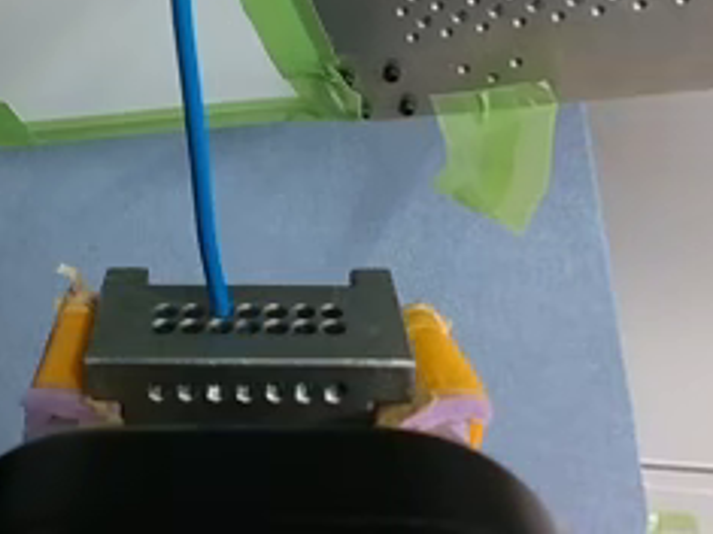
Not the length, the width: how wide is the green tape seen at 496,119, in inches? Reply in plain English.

The real-world width of the green tape seen at 496,119 is close to 2.4 in.

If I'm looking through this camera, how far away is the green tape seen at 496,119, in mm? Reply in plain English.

The distance between the lens and the green tape seen at 496,119 is 562 mm.

